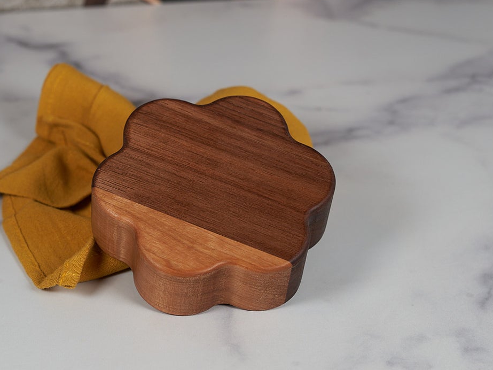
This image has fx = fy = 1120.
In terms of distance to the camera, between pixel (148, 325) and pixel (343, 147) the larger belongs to pixel (343, 147).
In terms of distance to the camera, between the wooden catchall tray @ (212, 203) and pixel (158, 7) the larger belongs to pixel (158, 7).
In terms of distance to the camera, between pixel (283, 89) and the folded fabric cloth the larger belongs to pixel (283, 89).
